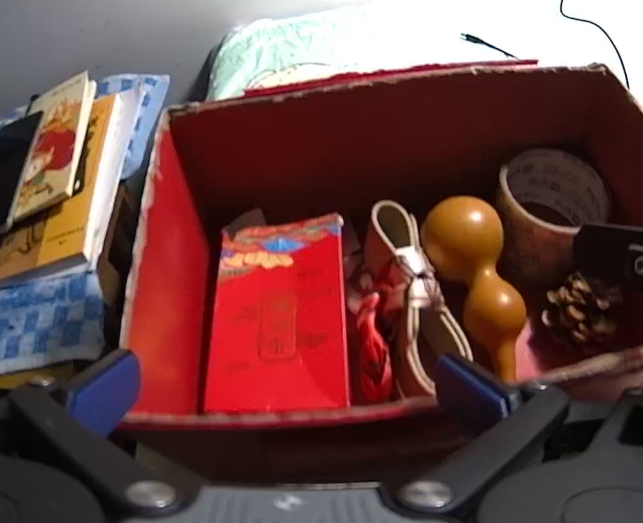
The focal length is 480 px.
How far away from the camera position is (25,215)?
15.81 inches

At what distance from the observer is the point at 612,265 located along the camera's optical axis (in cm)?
12.4

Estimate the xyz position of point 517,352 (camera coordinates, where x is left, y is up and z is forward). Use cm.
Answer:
(-13.1, -6.1, 29.3)

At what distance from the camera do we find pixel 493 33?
51.9 centimetres

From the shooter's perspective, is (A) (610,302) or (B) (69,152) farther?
(B) (69,152)

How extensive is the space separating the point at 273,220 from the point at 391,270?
0.353ft

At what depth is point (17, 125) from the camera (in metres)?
0.465

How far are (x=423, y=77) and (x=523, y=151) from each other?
0.342ft

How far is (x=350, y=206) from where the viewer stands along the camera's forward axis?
1.154 feet

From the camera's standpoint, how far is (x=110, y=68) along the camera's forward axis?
0.630 metres

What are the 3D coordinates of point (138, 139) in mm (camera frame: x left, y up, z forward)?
(208, 139, 502)

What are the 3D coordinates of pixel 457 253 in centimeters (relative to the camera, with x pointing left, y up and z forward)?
(-8.6, 0.5, 29.1)

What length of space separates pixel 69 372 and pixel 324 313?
224mm

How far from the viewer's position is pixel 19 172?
1.386 feet

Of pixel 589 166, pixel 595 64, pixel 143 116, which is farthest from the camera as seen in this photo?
pixel 143 116

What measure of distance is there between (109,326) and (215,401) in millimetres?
180

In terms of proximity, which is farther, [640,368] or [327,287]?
[327,287]

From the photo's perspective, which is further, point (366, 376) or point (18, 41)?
point (18, 41)

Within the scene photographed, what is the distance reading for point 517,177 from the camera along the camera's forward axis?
1.098ft

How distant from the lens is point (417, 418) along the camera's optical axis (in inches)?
6.42

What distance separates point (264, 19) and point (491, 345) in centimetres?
52.9

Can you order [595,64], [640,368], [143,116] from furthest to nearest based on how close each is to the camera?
[143,116], [595,64], [640,368]

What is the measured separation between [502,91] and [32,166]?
45.5cm
